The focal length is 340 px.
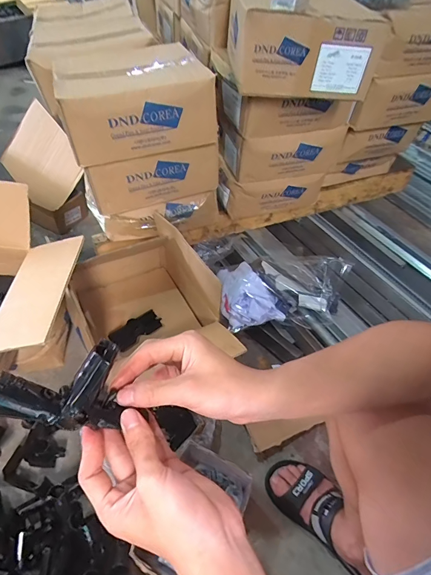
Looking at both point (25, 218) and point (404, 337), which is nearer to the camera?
point (404, 337)

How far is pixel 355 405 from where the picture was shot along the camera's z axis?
1.149ft

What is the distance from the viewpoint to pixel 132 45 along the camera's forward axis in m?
0.809

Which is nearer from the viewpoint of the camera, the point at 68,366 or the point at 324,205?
the point at 68,366

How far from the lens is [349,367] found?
34.8 cm

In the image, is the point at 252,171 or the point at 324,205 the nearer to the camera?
the point at 252,171

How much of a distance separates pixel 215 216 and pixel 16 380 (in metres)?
0.811

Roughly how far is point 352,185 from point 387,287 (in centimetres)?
39.8

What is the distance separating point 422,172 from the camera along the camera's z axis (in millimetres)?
1674

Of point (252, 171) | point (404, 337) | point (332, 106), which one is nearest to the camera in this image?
point (404, 337)

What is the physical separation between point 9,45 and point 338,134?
6.078ft

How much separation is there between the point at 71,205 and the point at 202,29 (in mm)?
650

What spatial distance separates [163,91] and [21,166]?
2.403ft

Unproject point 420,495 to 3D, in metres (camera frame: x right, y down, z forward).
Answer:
(0.244, 0.248, 0.406)

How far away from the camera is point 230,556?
0.243 metres

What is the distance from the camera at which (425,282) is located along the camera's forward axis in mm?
1080

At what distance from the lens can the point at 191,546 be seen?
24.0cm

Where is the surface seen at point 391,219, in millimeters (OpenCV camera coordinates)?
(738, -285, 1424)

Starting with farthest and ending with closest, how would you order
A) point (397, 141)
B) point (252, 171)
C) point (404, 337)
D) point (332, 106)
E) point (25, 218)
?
point (397, 141) → point (252, 171) → point (332, 106) → point (25, 218) → point (404, 337)

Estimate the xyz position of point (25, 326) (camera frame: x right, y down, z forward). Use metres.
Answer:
(-0.326, 0.067, 0.582)

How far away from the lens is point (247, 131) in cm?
82.3

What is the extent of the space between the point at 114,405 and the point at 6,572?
0.486 m

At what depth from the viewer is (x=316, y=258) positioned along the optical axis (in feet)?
3.064
